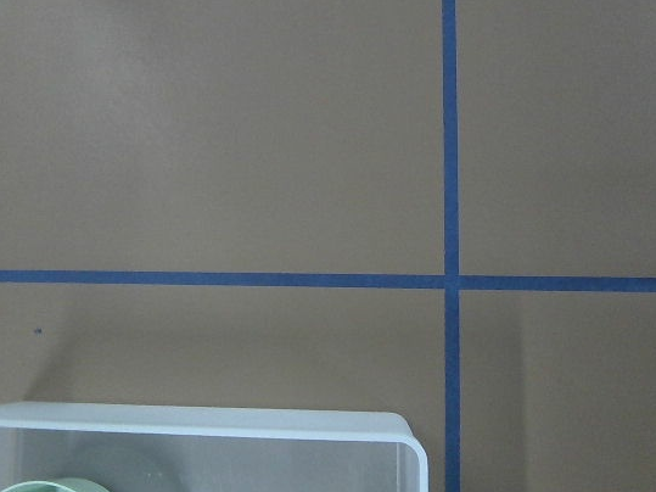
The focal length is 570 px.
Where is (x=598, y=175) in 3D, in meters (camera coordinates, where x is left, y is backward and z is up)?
(-0.186, -0.395, 0.048)

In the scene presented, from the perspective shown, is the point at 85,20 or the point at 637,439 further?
the point at 85,20

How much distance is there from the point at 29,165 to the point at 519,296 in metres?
0.39

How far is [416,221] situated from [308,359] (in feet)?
0.42

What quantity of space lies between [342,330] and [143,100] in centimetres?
24.0

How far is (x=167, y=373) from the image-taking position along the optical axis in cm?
42.3

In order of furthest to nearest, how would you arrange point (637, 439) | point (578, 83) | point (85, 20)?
point (85, 20) → point (578, 83) → point (637, 439)

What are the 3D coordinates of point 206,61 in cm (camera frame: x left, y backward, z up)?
(9.6, -44.2, 14.6)

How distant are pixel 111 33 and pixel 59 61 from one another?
50 mm

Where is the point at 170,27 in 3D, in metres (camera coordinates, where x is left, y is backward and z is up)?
(0.126, -0.449, 0.176)

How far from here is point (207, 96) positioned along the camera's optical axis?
1.439ft

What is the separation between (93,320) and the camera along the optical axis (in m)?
0.43

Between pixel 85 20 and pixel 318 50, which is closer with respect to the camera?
pixel 318 50

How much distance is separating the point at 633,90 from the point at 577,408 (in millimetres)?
221

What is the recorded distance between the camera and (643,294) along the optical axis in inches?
15.12

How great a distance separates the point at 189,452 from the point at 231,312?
0.11 m

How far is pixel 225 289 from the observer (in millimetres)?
423

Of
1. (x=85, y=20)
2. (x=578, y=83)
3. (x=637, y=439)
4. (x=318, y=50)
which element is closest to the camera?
(x=637, y=439)

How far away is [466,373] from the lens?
0.39 m

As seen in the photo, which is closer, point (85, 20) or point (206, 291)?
point (206, 291)

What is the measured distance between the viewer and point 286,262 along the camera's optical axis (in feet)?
1.37

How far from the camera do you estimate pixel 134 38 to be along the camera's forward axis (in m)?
0.45

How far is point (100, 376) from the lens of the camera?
0.43 meters
